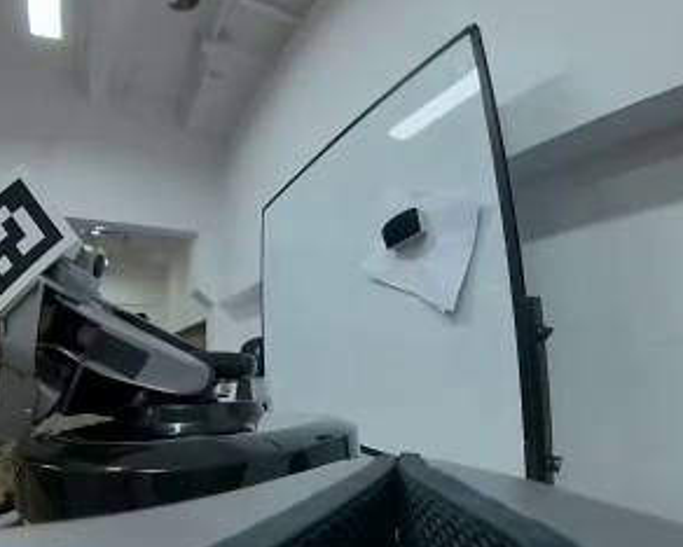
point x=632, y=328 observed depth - 56 cm
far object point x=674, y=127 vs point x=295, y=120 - Point x=295, y=120
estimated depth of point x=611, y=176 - 61 cm
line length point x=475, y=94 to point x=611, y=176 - 35 cm
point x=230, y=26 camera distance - 198 cm
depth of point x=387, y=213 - 80 cm
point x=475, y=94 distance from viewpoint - 59 cm
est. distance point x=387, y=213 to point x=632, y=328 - 59 cm
